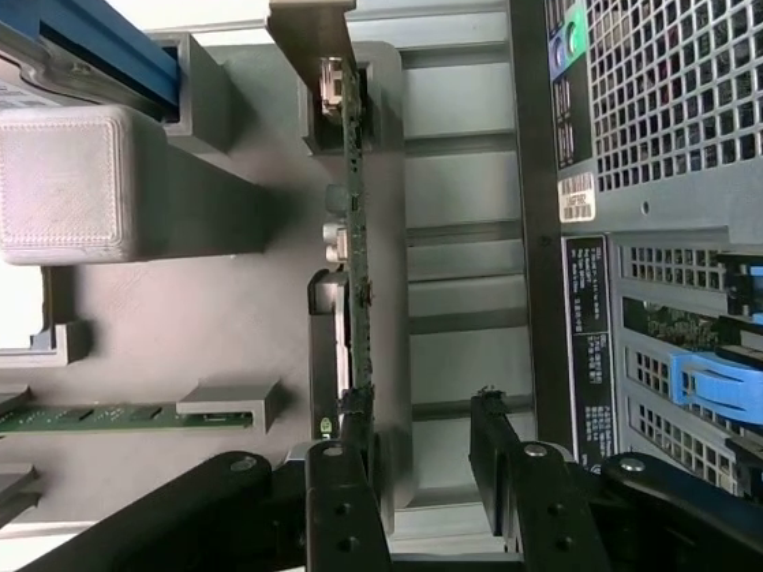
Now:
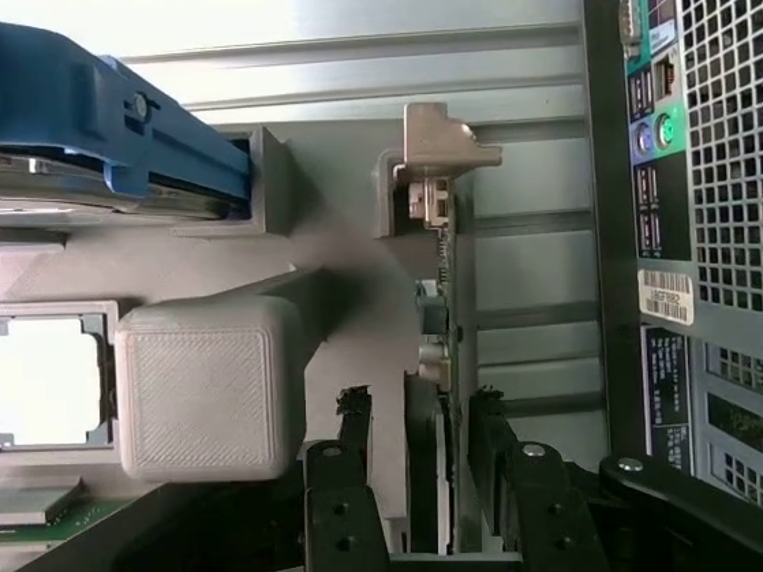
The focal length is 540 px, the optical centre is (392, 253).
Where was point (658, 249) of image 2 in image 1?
[571, 156]
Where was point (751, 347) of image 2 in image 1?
[632, 222]
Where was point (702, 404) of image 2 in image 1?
[618, 310]
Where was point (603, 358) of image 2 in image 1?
[526, 269]
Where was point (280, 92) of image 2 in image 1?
[220, 18]
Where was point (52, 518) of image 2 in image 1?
out of view
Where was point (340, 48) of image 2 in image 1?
out of view
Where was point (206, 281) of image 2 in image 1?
hidden
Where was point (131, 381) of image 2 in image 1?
out of view
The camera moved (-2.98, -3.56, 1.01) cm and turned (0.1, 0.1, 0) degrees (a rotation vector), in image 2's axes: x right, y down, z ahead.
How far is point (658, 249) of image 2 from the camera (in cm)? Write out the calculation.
Match in image 1: (571, 156)
Lens distortion: small
With the camera's turn undone = (571, 156) rotated by (-0.1, -0.1, 0) degrees = (570, 157)
Disparity in y = 157 - 249 = -92 px
Pixels from centre = 157 - 253 = -96 px
Depth = (focal length * move down - pixels from centre * move ahead) / disparity = (540 * (-3.56) - (-96) * 1.01) / (-92) = (-1922.4 - (-96.96)) / (-92) = -1825.44 / (-92) = 19.8 cm
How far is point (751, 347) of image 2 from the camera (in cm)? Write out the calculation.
Match in image 1: (632, 222)
Lens distortion: small
With the camera's turn undone = (632, 222) rotated by (-0.1, -0.1, 0) degrees = (631, 223)
Disparity in y = 223 - 347 = -124 px
Pixels from centre = 223 - 253 = -30 px
Depth = (focal length * move down - pixels from centre * move ahead) / disparity = (540 * (-3.56) - (-30) * 1.01) / (-124) = (-1922.4 - (-30.3)) / (-124) = -1892.1 / (-124) = 15.3 cm
